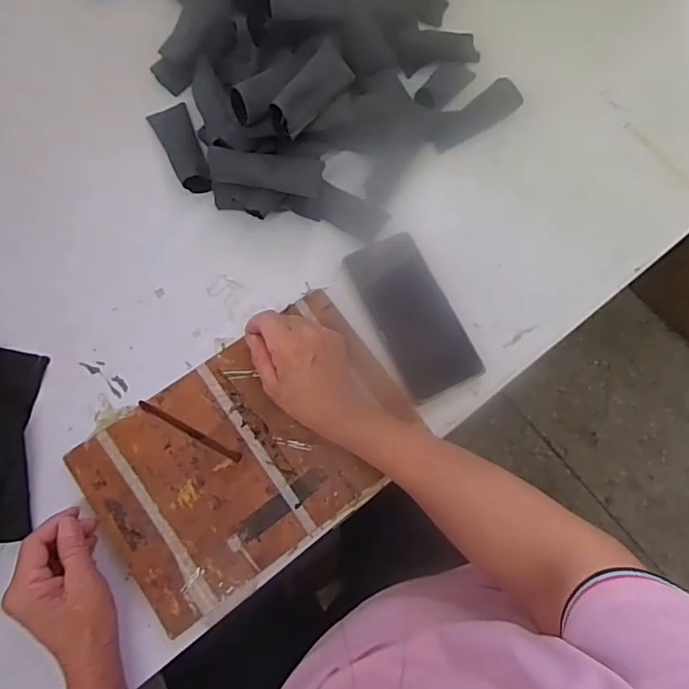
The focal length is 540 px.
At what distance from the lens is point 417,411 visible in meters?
0.497

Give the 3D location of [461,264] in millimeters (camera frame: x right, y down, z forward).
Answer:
(121, -83, 556)

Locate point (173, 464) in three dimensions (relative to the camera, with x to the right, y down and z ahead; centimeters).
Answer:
(-15.0, 10.5, 47.1)

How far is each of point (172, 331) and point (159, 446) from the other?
113 millimetres

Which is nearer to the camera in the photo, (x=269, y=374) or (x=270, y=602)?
(x=269, y=374)

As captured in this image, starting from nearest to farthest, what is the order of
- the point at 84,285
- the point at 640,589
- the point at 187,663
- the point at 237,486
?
the point at 640,589, the point at 237,486, the point at 84,285, the point at 187,663

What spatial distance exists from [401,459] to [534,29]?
1.868ft

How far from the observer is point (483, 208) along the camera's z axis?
574mm

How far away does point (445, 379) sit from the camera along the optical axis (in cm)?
50.3

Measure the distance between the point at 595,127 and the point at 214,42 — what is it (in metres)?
0.428

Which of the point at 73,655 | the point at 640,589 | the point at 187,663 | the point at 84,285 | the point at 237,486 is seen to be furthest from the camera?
the point at 187,663

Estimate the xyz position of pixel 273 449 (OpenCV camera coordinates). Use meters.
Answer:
(-0.064, 0.094, 0.479)

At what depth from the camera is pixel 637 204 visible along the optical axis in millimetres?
585

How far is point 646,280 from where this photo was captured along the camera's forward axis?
1.359 meters

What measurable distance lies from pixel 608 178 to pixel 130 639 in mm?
648

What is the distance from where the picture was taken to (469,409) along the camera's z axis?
1.656 feet

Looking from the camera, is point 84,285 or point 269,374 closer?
point 269,374

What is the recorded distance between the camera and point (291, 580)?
636mm

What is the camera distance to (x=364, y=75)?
577mm

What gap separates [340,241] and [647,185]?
34.8cm

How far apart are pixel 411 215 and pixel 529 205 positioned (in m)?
0.130

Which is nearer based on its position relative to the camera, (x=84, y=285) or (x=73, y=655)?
(x=73, y=655)

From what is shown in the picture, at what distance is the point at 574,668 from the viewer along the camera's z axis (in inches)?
9.94
